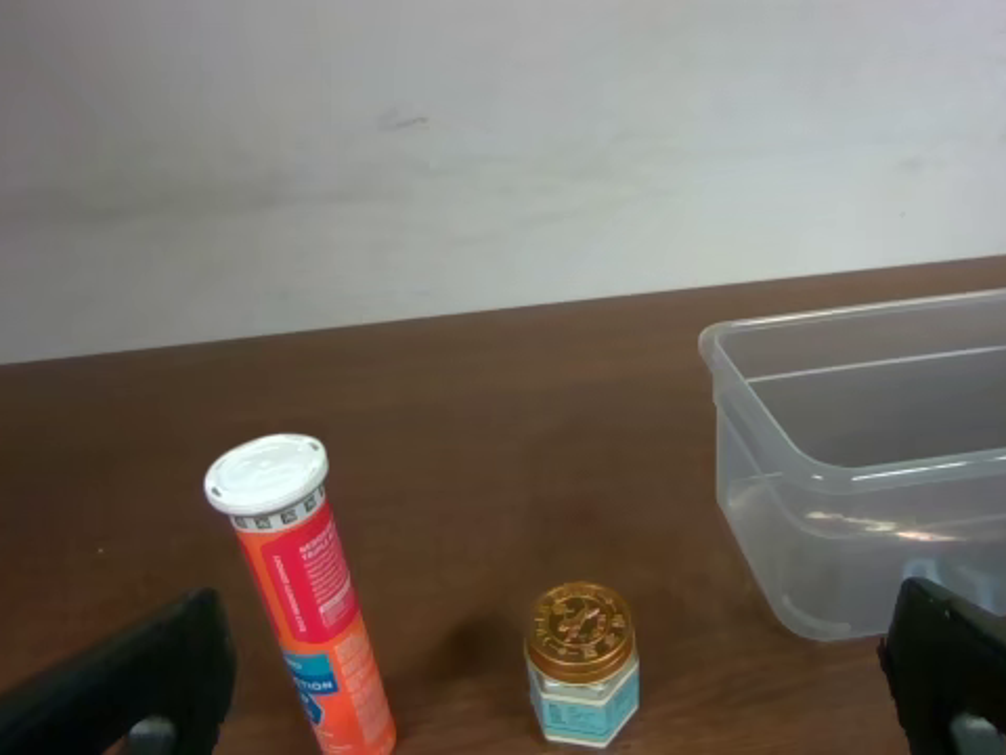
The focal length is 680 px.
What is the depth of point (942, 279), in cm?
63.0
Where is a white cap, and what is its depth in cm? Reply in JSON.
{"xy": [267, 472], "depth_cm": 19.7}
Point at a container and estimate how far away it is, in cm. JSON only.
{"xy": [891, 479], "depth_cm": 24.7}
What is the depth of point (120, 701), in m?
0.07
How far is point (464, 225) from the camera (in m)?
0.59
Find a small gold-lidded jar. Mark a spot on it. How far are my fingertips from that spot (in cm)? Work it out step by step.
Where the fingertips would meet: pixel (558, 620), depth ≈ 9.5 cm
Small gold-lidded jar: pixel (579, 640), depth ≈ 24.0 cm
Forward = object depth − fingertip depth = 24.0 − 9.5 = 14.5 cm
Right of the fingertips ≈ 0.6 cm
Down from the fingertips ≈ 5.8 cm
Distance = √(forward² + right² + down²) = √(14.5² + 0.6² + 5.8²) = 15.6 cm
